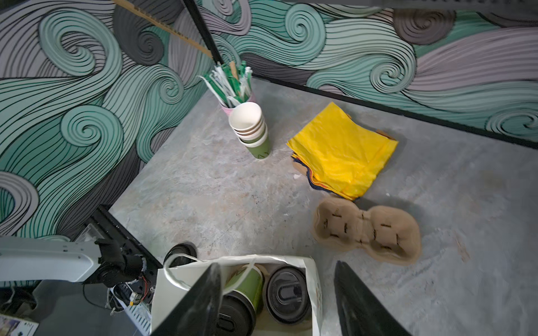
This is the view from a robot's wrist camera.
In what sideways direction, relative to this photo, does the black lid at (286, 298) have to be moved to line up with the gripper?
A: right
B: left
B: left
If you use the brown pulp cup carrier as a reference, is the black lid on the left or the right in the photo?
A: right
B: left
B: left
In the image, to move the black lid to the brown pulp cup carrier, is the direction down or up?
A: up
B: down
A: up
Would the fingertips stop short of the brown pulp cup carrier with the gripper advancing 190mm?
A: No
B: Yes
B: Yes
